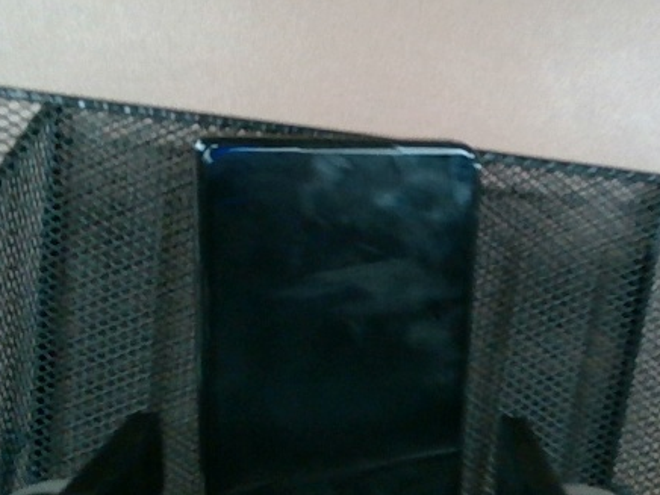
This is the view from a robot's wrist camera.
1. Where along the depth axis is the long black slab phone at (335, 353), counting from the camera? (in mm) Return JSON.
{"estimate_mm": 134}
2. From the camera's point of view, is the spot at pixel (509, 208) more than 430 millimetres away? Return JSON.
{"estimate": false}
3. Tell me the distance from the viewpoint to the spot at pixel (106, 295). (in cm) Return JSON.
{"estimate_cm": 23.7}
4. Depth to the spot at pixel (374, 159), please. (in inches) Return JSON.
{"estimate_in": 5.0}
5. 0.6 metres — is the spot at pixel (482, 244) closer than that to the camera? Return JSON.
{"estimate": true}
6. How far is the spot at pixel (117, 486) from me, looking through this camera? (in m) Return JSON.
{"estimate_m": 0.129}
